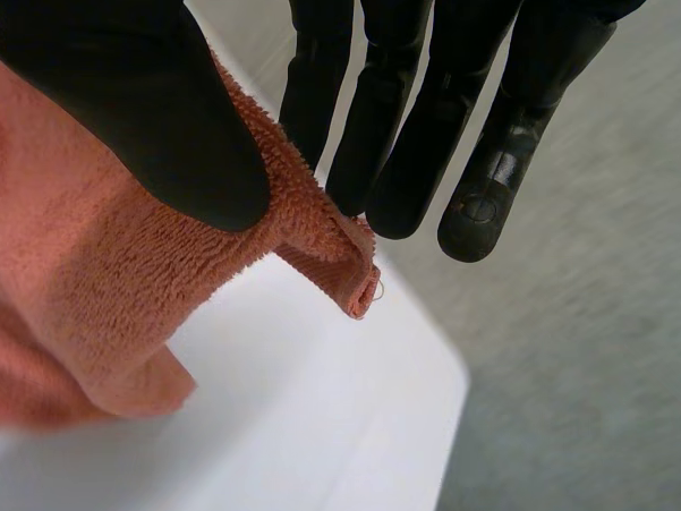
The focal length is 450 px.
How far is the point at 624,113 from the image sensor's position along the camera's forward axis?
59.1 cm

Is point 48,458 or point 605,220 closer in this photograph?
point 48,458

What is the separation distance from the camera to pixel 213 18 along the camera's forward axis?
78.2cm

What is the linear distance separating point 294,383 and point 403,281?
1.227 feet

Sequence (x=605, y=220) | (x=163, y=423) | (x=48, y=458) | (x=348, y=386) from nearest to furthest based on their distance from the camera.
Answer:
(x=48, y=458)
(x=163, y=423)
(x=348, y=386)
(x=605, y=220)

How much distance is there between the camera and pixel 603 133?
60.8cm

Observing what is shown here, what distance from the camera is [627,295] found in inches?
25.92

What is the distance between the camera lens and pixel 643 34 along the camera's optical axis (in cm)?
55.8

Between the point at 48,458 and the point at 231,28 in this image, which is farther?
the point at 231,28

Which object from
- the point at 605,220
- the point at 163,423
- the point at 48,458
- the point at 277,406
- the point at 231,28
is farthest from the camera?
the point at 231,28

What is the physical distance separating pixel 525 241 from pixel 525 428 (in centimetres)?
34.0

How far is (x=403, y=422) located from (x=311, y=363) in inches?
6.24

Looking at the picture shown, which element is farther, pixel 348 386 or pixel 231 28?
pixel 231 28

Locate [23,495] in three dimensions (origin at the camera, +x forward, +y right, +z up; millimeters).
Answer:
(259, -187, -142)

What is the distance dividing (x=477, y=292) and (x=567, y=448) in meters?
0.31

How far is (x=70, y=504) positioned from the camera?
0.27m

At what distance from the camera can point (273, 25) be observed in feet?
2.44

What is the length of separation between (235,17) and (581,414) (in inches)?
35.08

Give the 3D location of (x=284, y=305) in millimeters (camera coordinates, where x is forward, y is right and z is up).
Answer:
(520, -65, -58)

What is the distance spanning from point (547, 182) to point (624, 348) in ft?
0.91

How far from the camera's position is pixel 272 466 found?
0.39 m

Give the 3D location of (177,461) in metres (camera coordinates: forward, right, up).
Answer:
(0.333, -0.123, -0.155)

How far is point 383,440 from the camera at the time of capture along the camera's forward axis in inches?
20.37
